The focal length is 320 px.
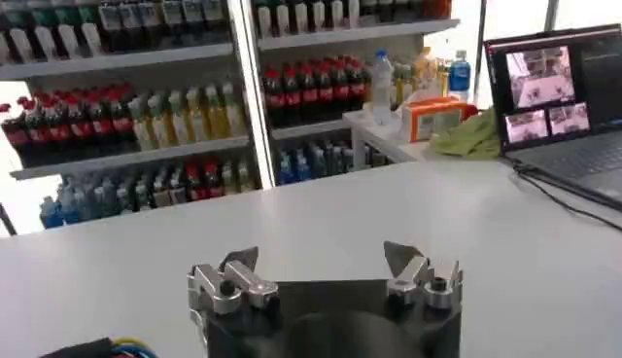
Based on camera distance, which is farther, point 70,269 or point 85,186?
point 85,186

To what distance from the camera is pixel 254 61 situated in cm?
114.5

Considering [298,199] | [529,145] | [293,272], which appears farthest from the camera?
[529,145]

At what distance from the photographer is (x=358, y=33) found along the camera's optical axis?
1.303 meters

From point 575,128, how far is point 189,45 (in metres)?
1.257

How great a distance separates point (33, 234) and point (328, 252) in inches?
20.99

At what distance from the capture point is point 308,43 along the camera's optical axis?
4.181 ft

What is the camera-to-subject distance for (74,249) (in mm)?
508

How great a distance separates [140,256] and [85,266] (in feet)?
0.256

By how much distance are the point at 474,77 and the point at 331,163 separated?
733 mm

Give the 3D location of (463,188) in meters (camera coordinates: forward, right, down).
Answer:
(0.575, 0.266, 0.006)

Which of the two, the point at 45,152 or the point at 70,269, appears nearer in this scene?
the point at 70,269

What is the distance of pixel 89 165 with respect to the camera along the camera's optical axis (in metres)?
1.232

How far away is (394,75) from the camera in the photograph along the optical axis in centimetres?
140.9

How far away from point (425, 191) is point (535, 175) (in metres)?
0.209

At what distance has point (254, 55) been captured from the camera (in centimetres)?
114.0

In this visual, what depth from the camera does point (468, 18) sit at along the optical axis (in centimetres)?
181.9

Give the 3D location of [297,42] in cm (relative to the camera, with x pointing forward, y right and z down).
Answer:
(126.2, -6.7, -56.0)

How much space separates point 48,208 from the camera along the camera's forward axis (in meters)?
1.286

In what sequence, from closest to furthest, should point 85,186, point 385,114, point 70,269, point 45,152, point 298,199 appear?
point 70,269, point 298,199, point 385,114, point 45,152, point 85,186

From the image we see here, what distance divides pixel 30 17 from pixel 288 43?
2.914ft

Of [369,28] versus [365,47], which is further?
[365,47]

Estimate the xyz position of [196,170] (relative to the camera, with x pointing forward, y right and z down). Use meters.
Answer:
(1.375, -0.506, -0.060)
